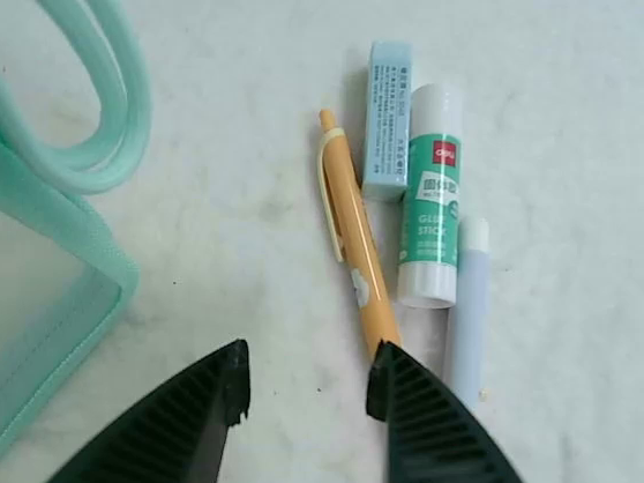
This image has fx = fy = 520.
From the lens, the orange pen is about 19 cm away.
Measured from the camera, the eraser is 19 cm away.
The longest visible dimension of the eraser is 6 cm.
